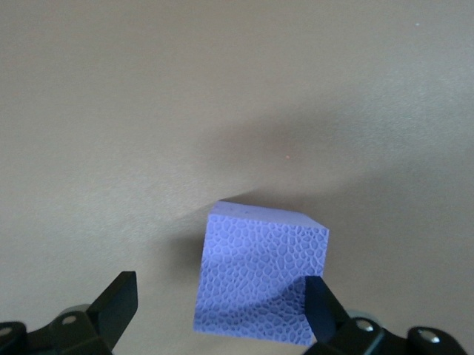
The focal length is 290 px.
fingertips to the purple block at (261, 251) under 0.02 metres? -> Nope.
